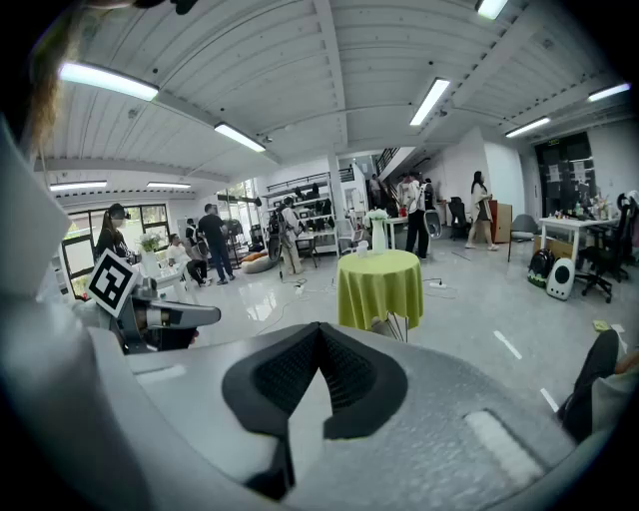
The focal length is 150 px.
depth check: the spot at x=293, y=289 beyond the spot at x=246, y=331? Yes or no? Yes
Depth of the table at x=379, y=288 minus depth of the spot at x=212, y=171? -8.9 feet
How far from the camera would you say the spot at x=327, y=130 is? 8.9 feet
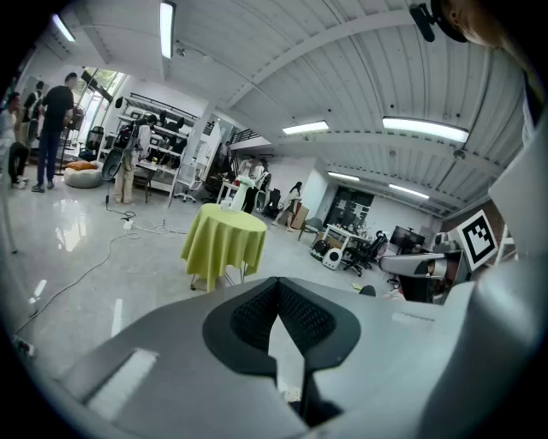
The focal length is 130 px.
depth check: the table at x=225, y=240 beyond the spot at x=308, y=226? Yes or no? No
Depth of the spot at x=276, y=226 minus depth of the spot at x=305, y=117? 4.9 feet
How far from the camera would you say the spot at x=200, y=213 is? 2.6 feet
